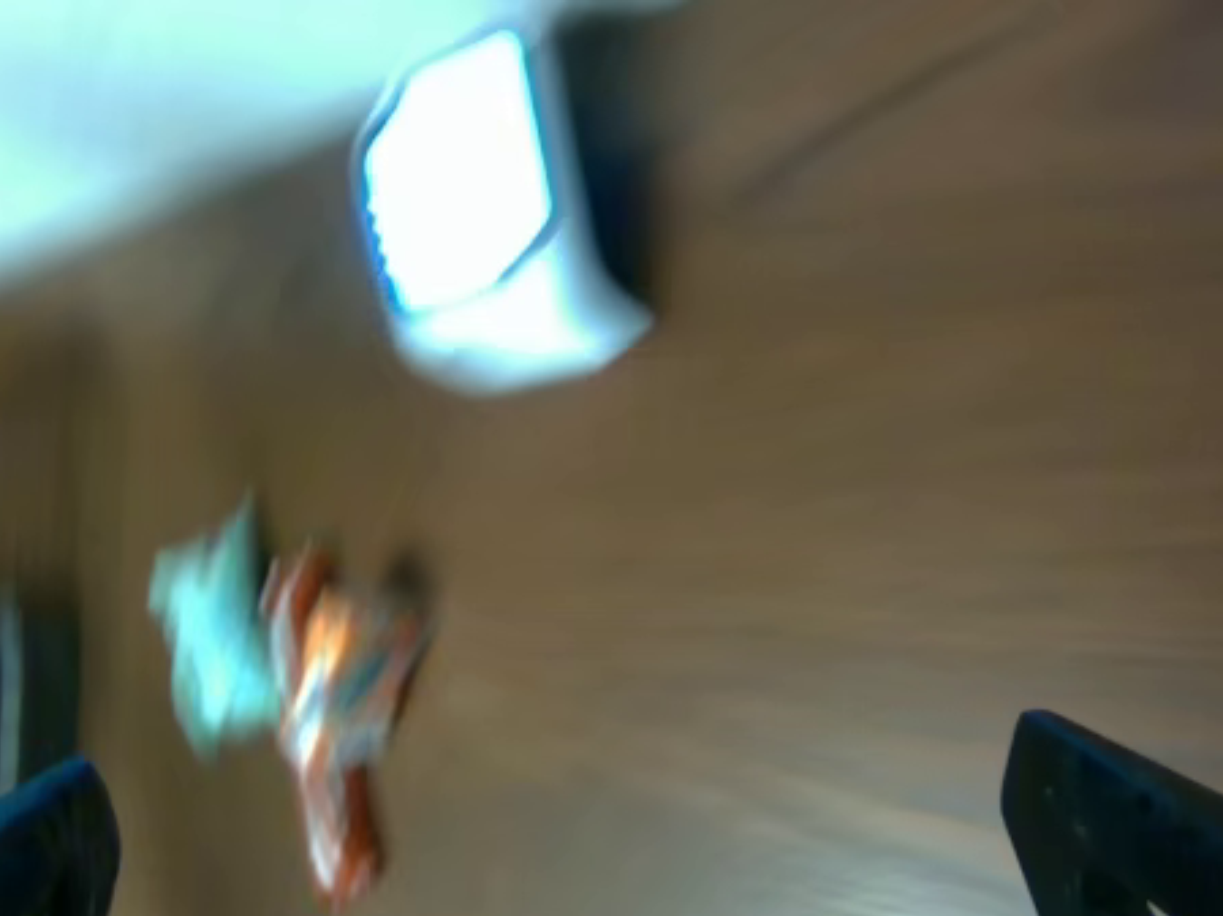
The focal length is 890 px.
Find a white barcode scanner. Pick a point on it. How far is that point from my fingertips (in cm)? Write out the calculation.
Where the fingertips would meet: pixel (531, 809), depth ~ 9.5 cm
White barcode scanner: pixel (515, 316), depth ~ 34.5 cm
Ahead = object depth - fingertip depth = 34.5 - 9.5 = 25.0 cm
Right of the fingertips ~ -0.7 cm
Down from the fingertips ~ -10.1 cm
Straight-line distance = sqrt(ahead**2 + right**2 + down**2) = sqrt(25.0**2 + (-0.7)**2 + (-10.1)**2) = 27.0 cm
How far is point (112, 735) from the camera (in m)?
0.656
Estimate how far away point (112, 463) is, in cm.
69.0
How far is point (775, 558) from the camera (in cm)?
34.1
